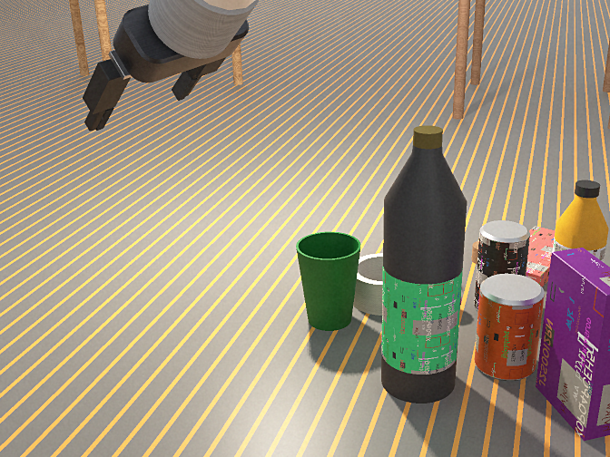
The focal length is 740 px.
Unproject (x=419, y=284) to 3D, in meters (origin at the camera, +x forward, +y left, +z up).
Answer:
(0.781, -0.121, -0.059)

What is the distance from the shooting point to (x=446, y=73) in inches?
92.67

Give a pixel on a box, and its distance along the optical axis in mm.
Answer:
[586, 341], 745 mm

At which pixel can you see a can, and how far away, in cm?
(508, 326), 84.2 cm

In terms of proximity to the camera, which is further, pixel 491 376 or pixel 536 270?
pixel 536 270

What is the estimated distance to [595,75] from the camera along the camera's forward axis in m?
2.289

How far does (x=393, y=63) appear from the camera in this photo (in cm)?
251.9

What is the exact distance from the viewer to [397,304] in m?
0.805

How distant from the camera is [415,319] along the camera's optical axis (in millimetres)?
800

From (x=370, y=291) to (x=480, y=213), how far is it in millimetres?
409

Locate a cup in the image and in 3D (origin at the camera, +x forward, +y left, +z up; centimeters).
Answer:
[329,277], at (94.7, -3.1, -6.3)

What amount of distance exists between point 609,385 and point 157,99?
1.655 m

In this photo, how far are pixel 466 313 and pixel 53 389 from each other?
0.540 meters

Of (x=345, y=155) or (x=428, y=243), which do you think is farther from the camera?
(x=345, y=155)

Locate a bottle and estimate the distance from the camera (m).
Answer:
(422, 274), 0.776 m

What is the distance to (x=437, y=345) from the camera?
0.813 metres

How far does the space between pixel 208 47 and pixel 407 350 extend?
1.342 ft

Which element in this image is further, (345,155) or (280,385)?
(345,155)

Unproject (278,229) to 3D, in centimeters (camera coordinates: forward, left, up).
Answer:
(129.4, 4.6, -0.2)

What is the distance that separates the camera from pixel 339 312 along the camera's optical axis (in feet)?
3.210

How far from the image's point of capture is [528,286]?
0.859 m
